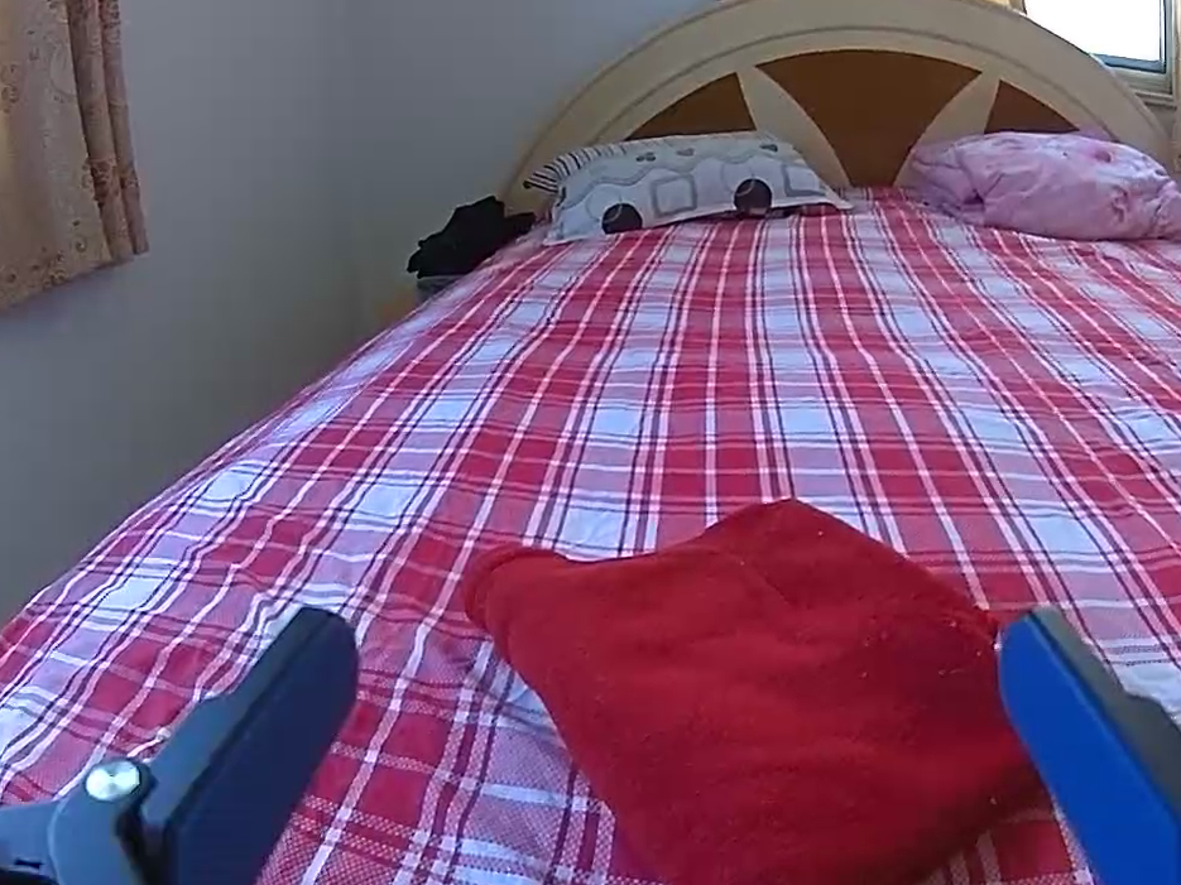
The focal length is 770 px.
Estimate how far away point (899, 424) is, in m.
0.649
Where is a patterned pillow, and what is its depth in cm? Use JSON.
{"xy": [685, 183], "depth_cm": 149.3}
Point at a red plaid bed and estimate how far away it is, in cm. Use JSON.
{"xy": [950, 366], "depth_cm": 77.3}
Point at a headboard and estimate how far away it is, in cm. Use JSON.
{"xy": [849, 38], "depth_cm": 174.5}
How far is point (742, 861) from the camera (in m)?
0.230
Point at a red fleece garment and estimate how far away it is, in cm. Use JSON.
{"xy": [761, 707], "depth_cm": 30.0}
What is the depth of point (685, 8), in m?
1.844
